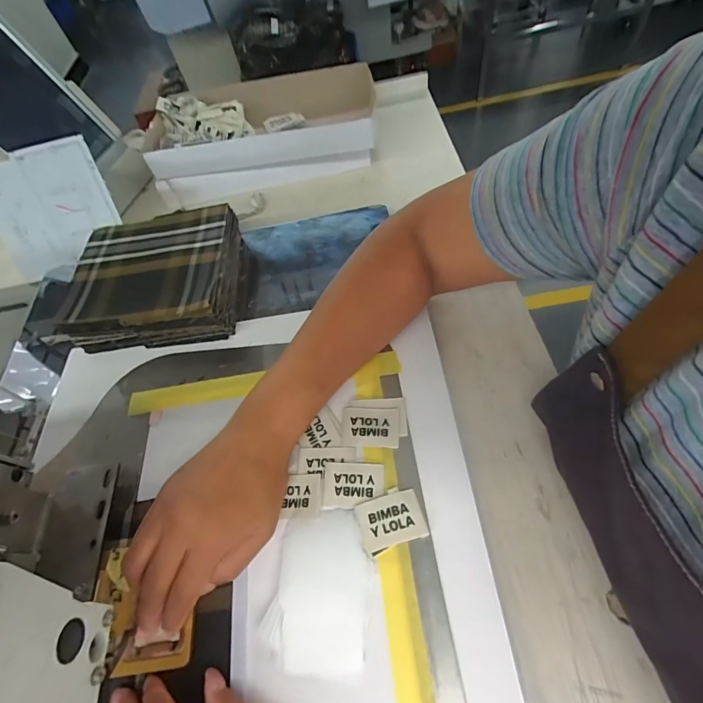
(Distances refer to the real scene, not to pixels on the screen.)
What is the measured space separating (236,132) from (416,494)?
20.29 inches

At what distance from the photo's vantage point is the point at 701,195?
178mm

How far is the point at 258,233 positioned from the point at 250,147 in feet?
0.40

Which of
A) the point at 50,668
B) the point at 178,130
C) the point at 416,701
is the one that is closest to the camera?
the point at 50,668

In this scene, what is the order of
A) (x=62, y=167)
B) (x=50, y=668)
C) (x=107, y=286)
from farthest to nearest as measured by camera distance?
(x=62, y=167), (x=107, y=286), (x=50, y=668)

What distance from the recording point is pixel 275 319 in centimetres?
40.7

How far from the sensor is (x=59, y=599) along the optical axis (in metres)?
0.18

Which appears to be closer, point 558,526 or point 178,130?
point 558,526

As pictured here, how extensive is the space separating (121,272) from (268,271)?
6.08 inches

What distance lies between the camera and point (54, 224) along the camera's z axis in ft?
1.59

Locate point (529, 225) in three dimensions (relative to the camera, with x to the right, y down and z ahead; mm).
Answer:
(119, -84, 255)

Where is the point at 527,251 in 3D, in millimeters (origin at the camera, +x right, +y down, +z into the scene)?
(126, -71, 273)

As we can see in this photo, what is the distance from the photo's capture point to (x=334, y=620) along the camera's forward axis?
26.0cm

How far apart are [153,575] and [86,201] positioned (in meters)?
0.45

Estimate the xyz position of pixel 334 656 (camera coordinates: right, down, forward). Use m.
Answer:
(-0.011, 0.201, 0.252)

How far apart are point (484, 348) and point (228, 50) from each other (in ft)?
7.69

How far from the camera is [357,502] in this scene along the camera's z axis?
299 mm

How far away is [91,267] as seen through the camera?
0.41 metres

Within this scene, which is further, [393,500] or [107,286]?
[107,286]

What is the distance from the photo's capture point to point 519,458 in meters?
0.32

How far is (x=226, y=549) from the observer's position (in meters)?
0.26

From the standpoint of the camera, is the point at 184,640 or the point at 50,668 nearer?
the point at 50,668
